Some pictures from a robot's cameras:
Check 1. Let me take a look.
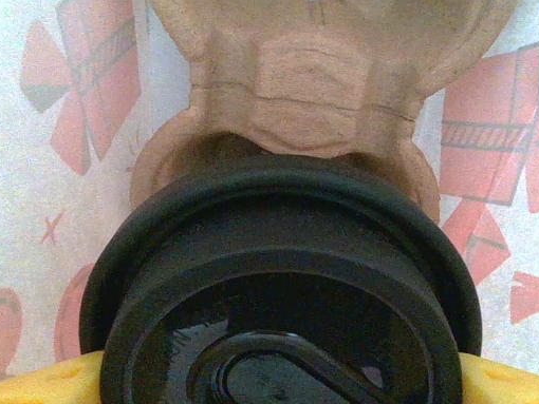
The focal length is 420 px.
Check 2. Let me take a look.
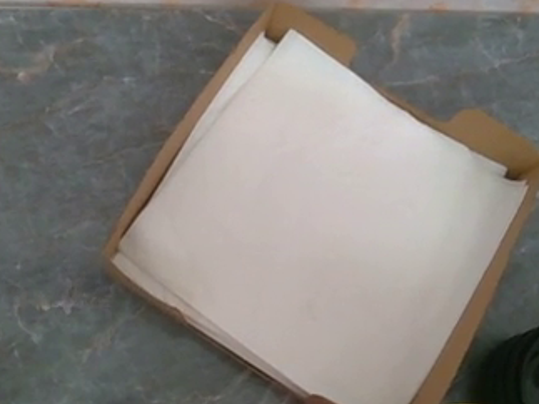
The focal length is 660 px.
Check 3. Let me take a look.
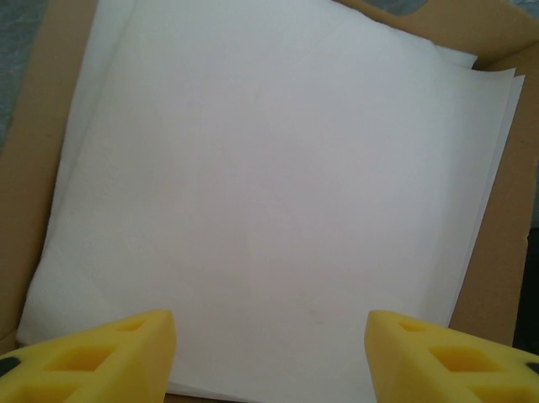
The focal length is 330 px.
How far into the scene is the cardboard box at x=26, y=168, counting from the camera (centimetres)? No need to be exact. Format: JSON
{"estimate_cm": 11}

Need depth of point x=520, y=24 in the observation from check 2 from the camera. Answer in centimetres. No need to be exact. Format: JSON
{"estimate_cm": 54}

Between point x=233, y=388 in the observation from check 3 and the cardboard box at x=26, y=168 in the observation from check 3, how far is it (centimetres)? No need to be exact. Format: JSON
{"estimate_cm": 12}

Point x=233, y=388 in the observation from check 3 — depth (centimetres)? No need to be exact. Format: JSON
{"estimate_cm": 15}

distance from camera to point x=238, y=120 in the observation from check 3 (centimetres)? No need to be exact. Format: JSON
{"estimate_cm": 15}

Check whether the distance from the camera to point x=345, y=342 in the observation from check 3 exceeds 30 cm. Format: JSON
{"estimate": false}

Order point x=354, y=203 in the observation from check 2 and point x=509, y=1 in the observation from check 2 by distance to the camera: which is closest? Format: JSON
{"estimate": "point x=354, y=203 in the observation from check 2"}

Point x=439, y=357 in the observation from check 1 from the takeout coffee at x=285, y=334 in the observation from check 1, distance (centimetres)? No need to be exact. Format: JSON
{"estimate_cm": 3}

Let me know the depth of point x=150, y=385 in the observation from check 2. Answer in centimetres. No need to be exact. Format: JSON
{"estimate_cm": 40}

